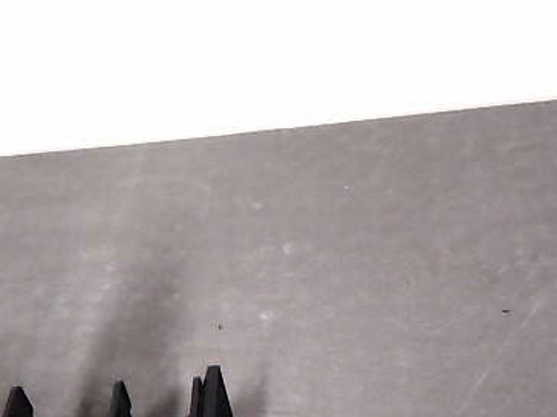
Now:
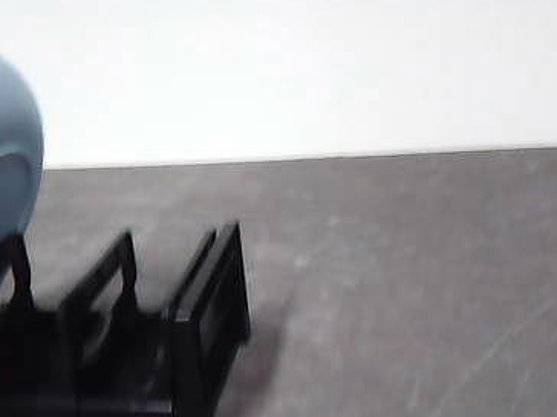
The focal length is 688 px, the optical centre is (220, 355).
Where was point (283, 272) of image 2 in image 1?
[252, 333]
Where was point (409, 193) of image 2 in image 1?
[356, 197]
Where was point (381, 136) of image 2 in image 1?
[321, 103]
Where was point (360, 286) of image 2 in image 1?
[325, 353]
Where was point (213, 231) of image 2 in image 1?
[199, 380]
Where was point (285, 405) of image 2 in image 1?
out of view
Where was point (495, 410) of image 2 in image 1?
out of view
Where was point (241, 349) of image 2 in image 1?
out of view
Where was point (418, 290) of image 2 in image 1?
[377, 357]
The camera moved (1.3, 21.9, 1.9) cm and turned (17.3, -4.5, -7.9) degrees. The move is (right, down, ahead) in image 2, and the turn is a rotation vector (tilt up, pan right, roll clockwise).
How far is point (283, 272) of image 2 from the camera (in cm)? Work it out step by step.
Match in image 1: (252, 333)
Lens distortion: small
Corrected for the turn = (252, 333) rotated by (-17.3, 4.5, 7.9) degrees = (297, 554)
Shift in y = 554 - 272 = 282 px
Pixels from centre = 554 - 355 = 199 px
Depth = (focal length * move down - pixels from centre * move ahead) / shift = (688 * 21.9 - 199 * 1.9) / 282 = (15067.2 - 378.1) / 282 = 14689.1 / 282 = 52.1 cm
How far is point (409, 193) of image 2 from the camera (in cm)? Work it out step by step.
Match in image 1: (356, 197)
Lens distortion: small
Corrected for the turn = (356, 197) rotated by (-17.3, 4.5, 7.9) degrees = (416, 430)
Shift in y = 430 - 193 = 237 px
Pixels from centre = 430 - 355 = 75 px
Depth = (focal length * move down - pixels from centre * move ahead) / shift = (688 * 21.9 - 75 * 1.9) / 237 = (15067.2 - 142.5) / 237 = 14924.7 / 237 = 63.0 cm
